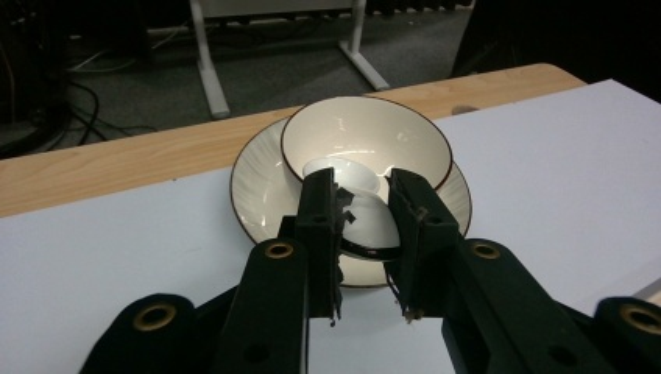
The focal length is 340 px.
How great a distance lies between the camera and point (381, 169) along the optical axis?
270 millimetres

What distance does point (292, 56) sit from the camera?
1.82 meters

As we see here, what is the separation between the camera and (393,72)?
5.698ft

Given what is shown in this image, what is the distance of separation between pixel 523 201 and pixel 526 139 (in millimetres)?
100

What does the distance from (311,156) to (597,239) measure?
248 mm

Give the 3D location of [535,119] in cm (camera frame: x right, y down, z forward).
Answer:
(24.0, -8.0, 39.4)

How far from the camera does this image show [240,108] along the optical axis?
1.47 meters

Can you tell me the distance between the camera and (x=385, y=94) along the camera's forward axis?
0.45m

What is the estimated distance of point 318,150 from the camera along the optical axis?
0.858ft

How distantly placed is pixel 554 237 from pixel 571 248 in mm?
14

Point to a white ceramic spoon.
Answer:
(343,169)

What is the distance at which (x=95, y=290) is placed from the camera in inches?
8.60

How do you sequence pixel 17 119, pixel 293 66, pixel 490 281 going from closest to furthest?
pixel 490 281 < pixel 17 119 < pixel 293 66

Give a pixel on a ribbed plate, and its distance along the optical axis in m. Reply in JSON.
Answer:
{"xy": [258, 190], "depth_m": 0.265}

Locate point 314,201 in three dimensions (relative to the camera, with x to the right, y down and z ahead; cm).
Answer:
(-0.4, 0.4, 8.8)

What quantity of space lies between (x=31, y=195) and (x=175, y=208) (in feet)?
0.44

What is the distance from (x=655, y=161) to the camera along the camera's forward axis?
36.1 cm

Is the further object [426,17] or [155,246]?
[426,17]

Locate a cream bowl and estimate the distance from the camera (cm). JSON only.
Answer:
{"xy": [367, 136], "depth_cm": 27.2}

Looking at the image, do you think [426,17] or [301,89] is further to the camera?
[426,17]
